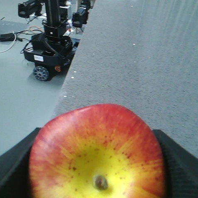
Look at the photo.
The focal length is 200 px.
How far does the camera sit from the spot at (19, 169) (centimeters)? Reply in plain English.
Seen from the camera, the spot at (19, 169) lies at a depth of 8.4 centimeters.
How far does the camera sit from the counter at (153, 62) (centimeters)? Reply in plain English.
In camera coordinates, the counter at (153, 62) has a depth of 72.7 centimeters.
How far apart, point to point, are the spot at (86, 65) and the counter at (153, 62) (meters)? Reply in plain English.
The straight-line distance between the spot at (86, 65) and the counter at (153, 62) is 0.241 meters.
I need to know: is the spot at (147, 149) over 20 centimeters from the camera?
No
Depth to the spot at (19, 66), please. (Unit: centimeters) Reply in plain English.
Looking through the camera, the spot at (19, 66) is about 209.4 centimeters away.
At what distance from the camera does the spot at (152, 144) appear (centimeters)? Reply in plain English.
The spot at (152, 144) appears at a camera distance of 9.3 centimeters.
